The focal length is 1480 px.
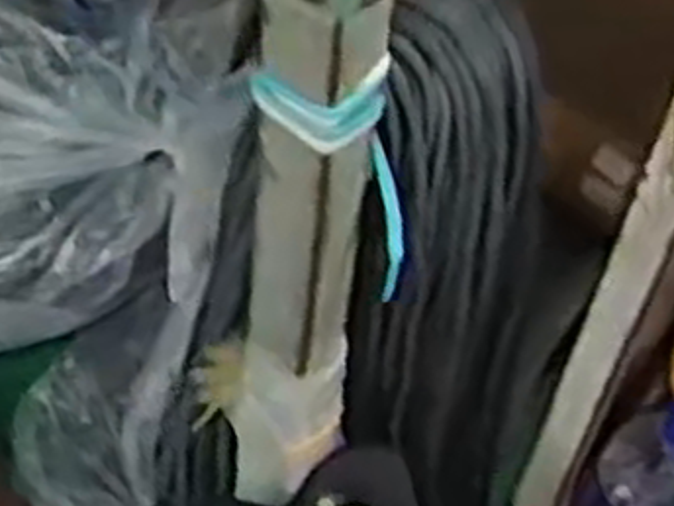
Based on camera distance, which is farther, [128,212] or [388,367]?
[128,212]

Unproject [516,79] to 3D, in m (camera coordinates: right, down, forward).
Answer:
(0.068, -0.066, 0.567)

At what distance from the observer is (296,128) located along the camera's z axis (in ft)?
1.58

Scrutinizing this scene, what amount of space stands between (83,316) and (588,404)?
1.735 feet

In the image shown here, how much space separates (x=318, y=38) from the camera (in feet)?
1.44

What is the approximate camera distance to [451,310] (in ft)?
2.16

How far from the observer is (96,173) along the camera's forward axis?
1144 millimetres

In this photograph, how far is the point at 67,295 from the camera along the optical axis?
1.16m

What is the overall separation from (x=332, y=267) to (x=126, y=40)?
628 mm

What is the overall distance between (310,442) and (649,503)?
19.88 inches

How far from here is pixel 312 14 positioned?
43.3cm

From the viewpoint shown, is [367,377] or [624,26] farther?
[624,26]

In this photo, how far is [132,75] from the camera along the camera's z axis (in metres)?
1.14

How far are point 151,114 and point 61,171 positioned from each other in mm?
82

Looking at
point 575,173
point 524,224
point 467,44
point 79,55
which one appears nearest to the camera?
point 467,44

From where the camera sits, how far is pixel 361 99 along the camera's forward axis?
1.573ft

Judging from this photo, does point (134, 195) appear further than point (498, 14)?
Yes

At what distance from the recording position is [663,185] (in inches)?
23.96

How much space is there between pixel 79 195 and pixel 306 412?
1.791ft

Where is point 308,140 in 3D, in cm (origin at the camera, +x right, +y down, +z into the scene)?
(-0.9, -3.6, 48.3)

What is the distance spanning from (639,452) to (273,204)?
1.995 feet

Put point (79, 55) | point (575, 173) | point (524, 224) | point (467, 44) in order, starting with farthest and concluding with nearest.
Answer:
point (575, 173)
point (79, 55)
point (524, 224)
point (467, 44)

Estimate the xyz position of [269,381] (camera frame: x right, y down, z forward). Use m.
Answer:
(-0.029, 0.055, 0.630)
